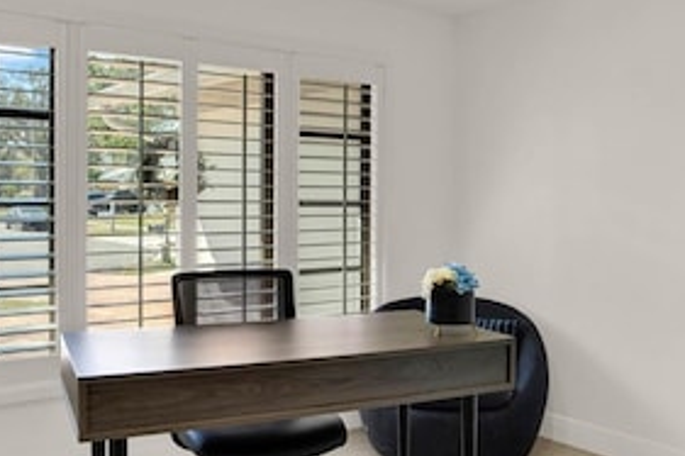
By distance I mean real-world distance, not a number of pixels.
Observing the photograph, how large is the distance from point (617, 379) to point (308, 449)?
6.91 feet

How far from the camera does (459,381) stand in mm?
2567

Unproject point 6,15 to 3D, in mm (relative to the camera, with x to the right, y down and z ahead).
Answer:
(-1448, -918, 3463)

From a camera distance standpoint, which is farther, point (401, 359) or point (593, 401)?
point (593, 401)

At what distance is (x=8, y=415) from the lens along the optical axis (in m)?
3.58

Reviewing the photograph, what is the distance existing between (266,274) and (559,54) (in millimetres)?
2208

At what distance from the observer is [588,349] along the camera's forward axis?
4.36m

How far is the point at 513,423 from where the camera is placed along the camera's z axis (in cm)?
401

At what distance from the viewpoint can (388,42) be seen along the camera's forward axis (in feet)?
15.7

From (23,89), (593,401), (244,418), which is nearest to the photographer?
(244,418)

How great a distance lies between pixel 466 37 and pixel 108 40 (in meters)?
2.30

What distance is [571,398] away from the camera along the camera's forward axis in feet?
14.7

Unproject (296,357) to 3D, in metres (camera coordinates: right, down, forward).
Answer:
(-0.13, 0.36, 2.34)

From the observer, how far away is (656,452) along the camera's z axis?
4.01m

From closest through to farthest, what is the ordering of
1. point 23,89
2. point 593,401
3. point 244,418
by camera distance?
1. point 244,418
2. point 23,89
3. point 593,401

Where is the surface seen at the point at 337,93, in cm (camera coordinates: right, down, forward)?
(-3, -78, 462)

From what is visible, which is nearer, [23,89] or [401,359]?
[401,359]

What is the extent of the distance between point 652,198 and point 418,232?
149 centimetres

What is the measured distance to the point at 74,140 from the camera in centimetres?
363

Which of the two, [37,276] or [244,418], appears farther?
[37,276]

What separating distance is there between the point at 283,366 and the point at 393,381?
36cm

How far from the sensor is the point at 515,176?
15.5 feet

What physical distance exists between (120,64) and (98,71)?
12 cm
